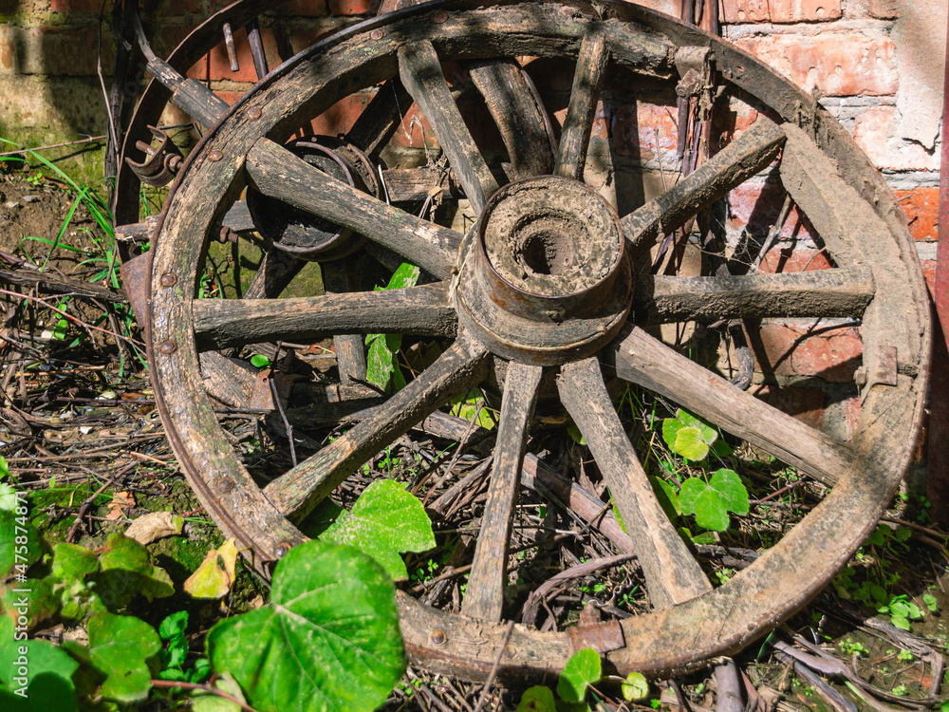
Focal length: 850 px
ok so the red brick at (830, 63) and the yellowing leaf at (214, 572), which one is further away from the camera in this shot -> the red brick
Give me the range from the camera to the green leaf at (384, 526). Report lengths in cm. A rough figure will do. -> about 74 cm
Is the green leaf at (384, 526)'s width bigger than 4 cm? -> yes
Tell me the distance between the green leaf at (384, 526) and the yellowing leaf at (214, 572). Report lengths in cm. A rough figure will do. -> about 15 cm
